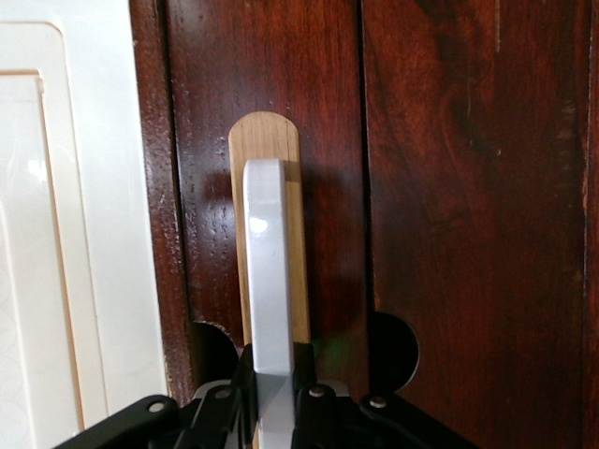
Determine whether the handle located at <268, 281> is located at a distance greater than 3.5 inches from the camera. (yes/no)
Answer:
Yes.
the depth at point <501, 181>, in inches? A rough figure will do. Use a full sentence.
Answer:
Point <501, 181> is at a depth of 6 inches.
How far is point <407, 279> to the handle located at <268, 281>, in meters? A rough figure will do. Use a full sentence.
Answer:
The distance separating point <407, 279> and the handle located at <268, 281> is roughly 0.07 meters.
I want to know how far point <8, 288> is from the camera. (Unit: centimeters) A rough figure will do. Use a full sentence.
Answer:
Point <8, 288> has a depth from the camera of 16 centimeters.
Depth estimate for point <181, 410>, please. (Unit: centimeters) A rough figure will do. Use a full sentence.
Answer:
The camera sees point <181, 410> at a depth of 11 centimeters.
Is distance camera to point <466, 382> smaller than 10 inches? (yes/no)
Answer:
Yes.
